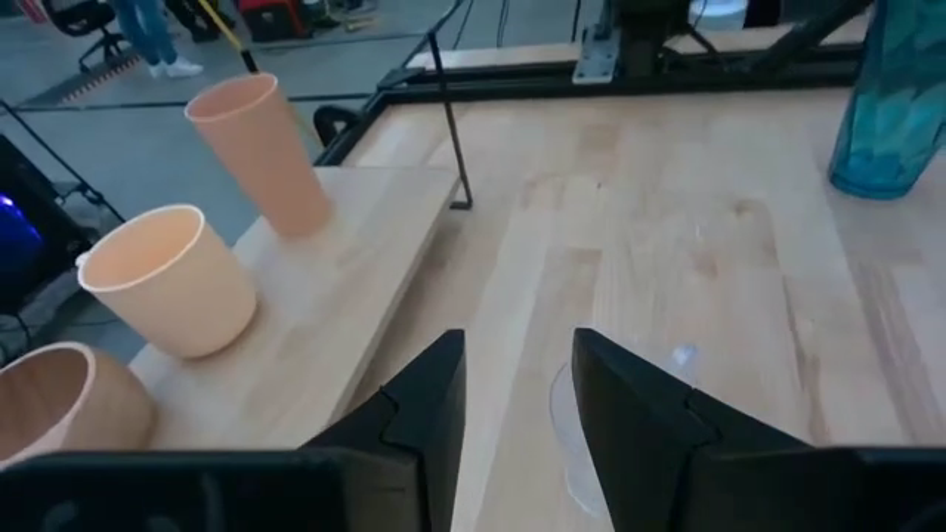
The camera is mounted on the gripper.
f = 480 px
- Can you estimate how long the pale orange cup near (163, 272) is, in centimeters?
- I'd put the pale orange cup near (163, 272) at 11.3 centimeters.
